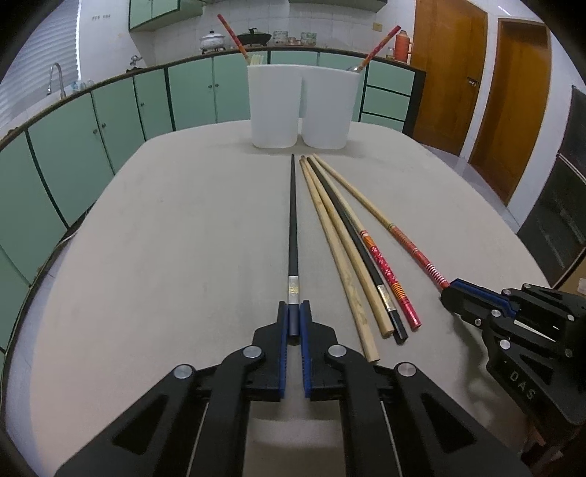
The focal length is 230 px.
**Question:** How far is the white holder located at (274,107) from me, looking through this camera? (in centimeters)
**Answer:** 24.8 centimeters from the camera.

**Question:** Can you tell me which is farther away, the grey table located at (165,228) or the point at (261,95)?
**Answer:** It's the point at (261,95).

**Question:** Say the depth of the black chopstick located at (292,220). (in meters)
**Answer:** Close to 0.183 meters.

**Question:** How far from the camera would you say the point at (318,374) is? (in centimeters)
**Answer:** About 7.1 centimeters.

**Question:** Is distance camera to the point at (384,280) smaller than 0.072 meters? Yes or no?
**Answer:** No

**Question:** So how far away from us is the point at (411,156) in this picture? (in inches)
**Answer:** It's about 12.7 inches away.

